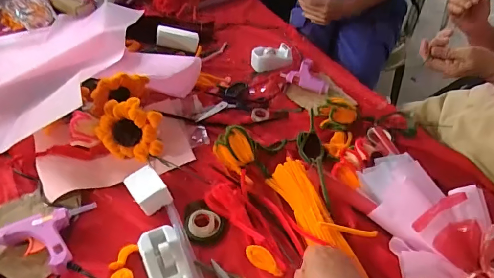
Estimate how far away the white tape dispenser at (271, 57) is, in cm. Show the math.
Edges: (250, 61), (292, 54)
Real size: about 10.6 cm
Apparent size = sqrt((292 - 250)^2 + (61 - 54)^2) = 43 px
Focal length: about 370 px
Depth = focal length * real size / apparent size = 370 * 10.6 / 43 = 91.2 cm
